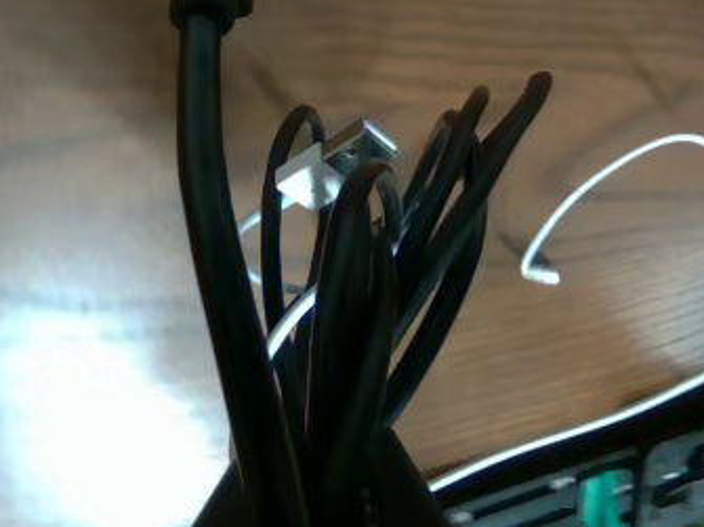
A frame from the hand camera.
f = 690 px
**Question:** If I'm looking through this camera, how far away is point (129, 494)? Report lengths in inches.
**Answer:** 11.9 inches.

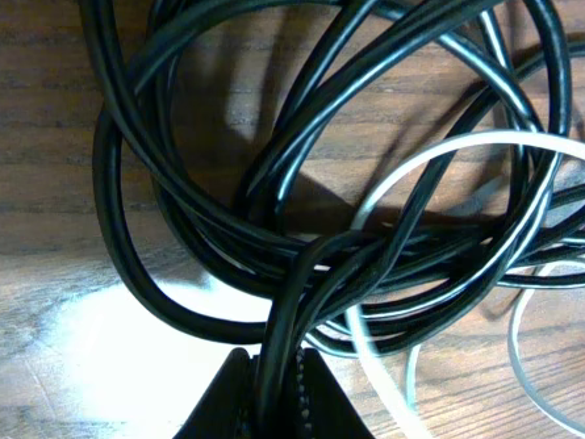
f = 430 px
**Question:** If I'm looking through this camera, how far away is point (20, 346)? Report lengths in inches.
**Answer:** 3.8 inches.

